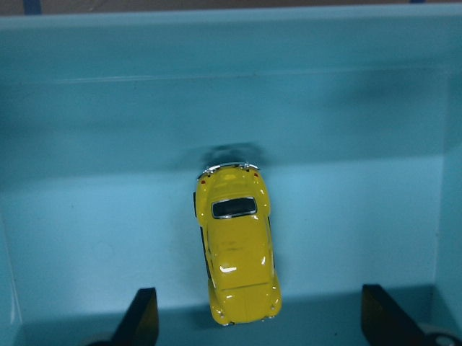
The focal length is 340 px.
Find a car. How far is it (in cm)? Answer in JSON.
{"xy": [232, 200], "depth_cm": 19.2}
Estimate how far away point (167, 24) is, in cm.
12.4
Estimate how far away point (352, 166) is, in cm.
22.5
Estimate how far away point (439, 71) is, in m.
0.218
